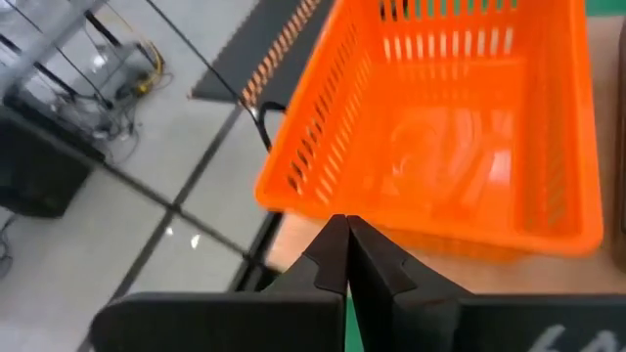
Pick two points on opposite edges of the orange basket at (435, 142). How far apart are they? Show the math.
Physical size ≈ 11.1 cm
Edge pixels: (282, 127), (594, 127)
Apparent size = 594 - 282 = 312 px
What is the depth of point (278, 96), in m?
1.555
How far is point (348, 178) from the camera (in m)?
0.180
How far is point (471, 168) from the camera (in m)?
0.157
